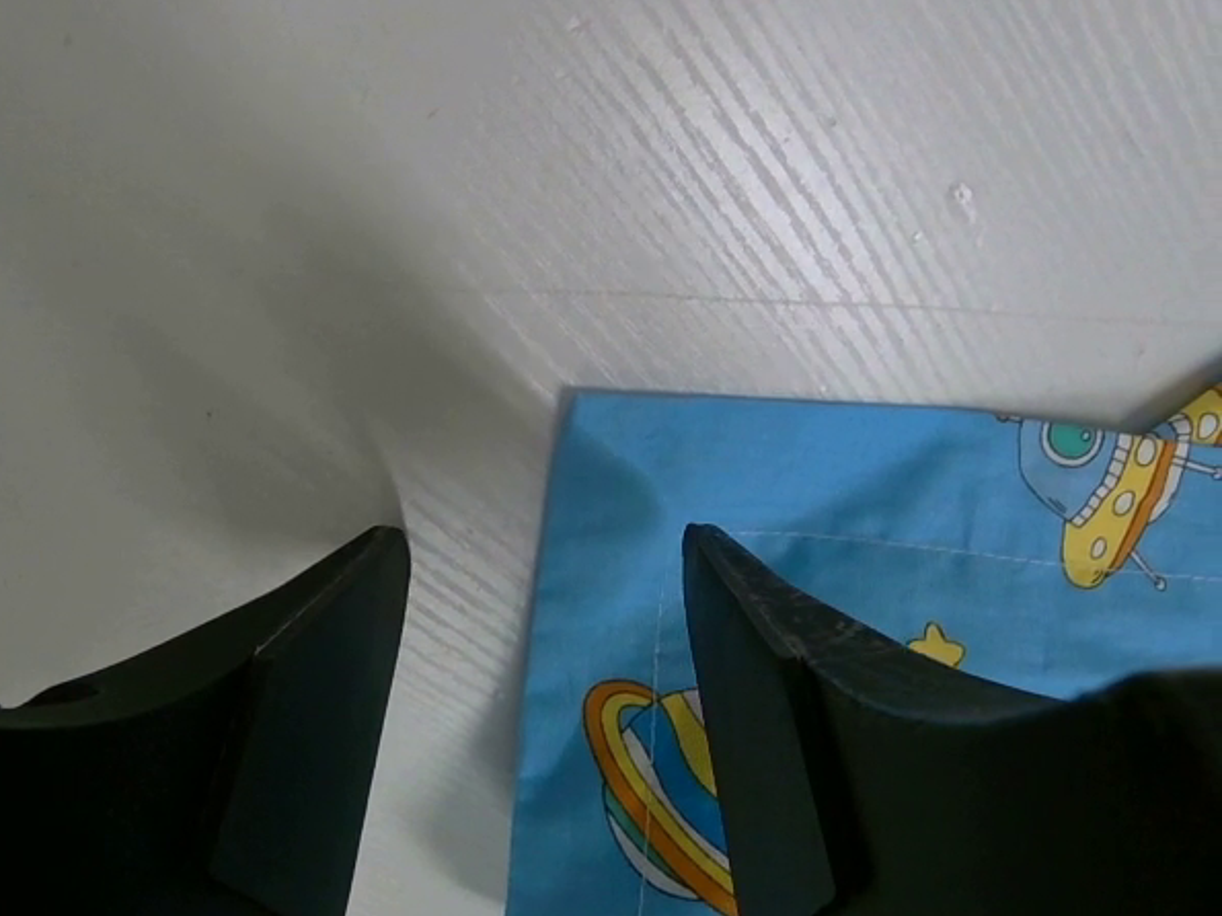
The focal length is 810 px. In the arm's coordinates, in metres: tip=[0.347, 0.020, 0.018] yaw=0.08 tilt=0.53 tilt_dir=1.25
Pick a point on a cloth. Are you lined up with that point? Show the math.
Cloth: pixel (1042, 557)
Where the gripper would land: (532, 522)
Error right in the picture ≈ 0.108 m
Error up in the picture ≈ -0.016 m
Picture right, in the arm's axes = (cos(yaw), sin(yaw)) = (cos(0.08), sin(0.08)) = (0.997, 0.080)
Picture up, in the arm's axes = (-sin(yaw), cos(yaw)) = (-0.080, 0.997)
Move = error right · picture right + error up · picture up = 0.108 · (0.997, 0.080) + (-0.016) · (-0.080, 0.997) = (0.109, -0.007) m
Target = tip + move = (0.347, 0.020) + (0.109, -0.007) = (0.456, 0.013) m
Length of the move = √(0.109² + (-0.007)²) = 0.109 m
Lined up (within 0.02 m)? 0.109 ≥ 0.02, so no
